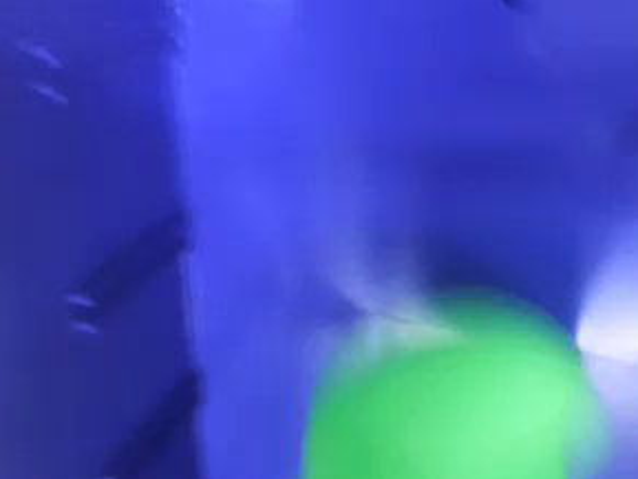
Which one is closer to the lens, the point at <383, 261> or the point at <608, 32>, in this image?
the point at <608, 32>
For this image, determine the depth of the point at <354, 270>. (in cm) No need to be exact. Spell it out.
sixteen centimetres
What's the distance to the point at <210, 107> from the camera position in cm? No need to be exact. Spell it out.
sixteen centimetres
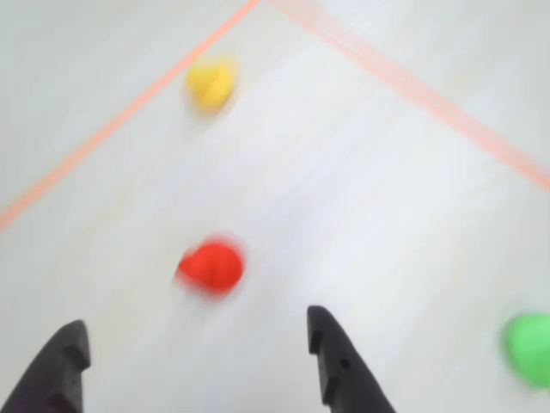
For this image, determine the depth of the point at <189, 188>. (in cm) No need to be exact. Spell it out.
thirty-two centimetres
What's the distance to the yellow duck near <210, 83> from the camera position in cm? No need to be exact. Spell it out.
thirty-three centimetres
